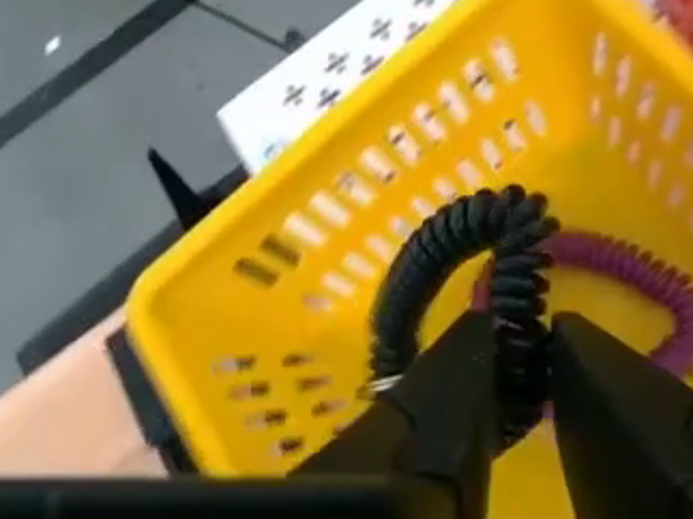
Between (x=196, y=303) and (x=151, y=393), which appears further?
(x=151, y=393)

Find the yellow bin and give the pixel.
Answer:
(254, 297)

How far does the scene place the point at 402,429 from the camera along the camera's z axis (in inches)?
2.70

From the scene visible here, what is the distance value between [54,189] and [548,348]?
5.331 feet

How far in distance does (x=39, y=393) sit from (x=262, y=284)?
0.922 ft

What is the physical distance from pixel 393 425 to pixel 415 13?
0.157 meters

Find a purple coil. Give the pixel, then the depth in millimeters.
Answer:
(651, 290), 153 millimeters

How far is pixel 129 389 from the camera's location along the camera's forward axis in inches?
13.77

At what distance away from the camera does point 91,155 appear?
156.3 centimetres

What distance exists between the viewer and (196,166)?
57.08 inches

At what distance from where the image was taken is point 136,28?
159.2 centimetres

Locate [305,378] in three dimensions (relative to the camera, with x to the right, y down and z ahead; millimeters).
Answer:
(-9, 28, 168)

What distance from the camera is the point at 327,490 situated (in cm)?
3.7

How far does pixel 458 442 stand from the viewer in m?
0.066

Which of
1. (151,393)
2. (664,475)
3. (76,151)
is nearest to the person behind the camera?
(664,475)

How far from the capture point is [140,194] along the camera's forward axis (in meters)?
1.490

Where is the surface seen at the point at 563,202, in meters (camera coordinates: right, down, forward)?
(0.054, -0.014, 0.167)

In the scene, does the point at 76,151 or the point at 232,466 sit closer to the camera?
the point at 232,466

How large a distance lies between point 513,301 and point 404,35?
0.389 feet
